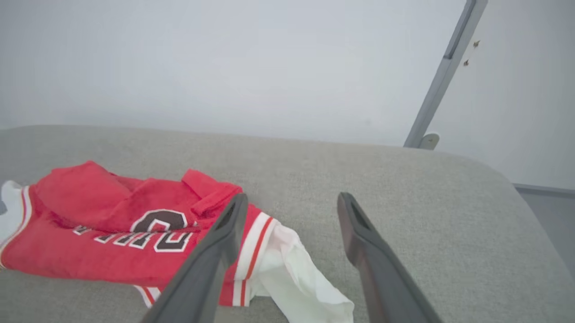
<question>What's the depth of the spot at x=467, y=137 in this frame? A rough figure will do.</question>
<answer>60cm</answer>
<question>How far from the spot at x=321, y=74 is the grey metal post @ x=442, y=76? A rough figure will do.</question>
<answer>28cm</answer>
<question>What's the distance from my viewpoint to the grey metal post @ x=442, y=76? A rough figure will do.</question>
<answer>49cm</answer>
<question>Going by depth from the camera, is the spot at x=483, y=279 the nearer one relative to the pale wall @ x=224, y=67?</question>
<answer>yes</answer>
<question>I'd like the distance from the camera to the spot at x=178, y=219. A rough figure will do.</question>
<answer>23cm</answer>
